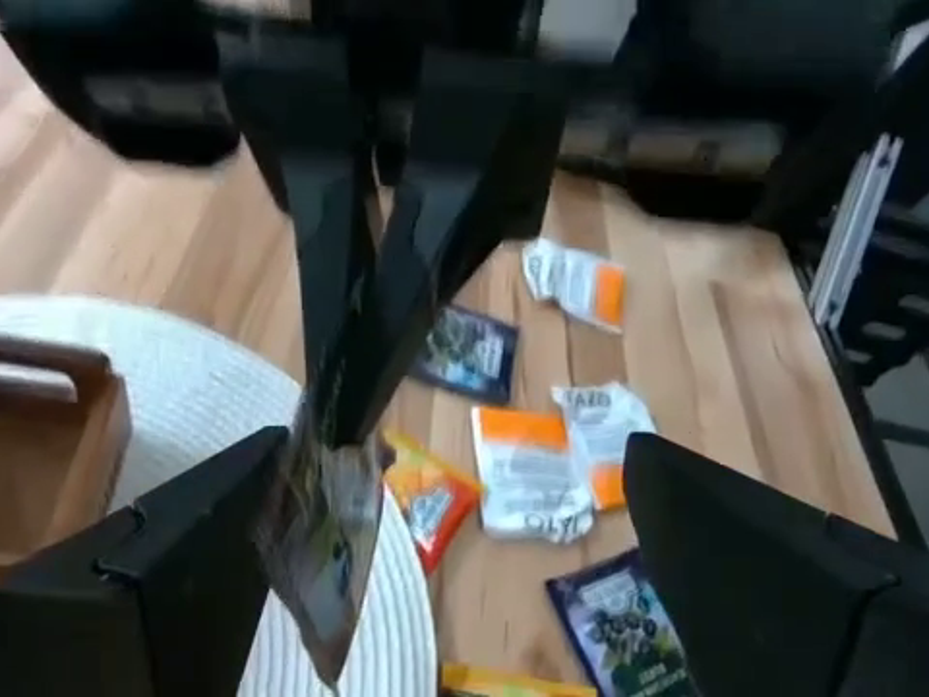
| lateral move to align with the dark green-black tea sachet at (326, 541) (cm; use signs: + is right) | -2.7 |
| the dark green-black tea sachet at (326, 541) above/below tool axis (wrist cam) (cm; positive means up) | -1.9 |
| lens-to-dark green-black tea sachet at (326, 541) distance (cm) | 12.0 |
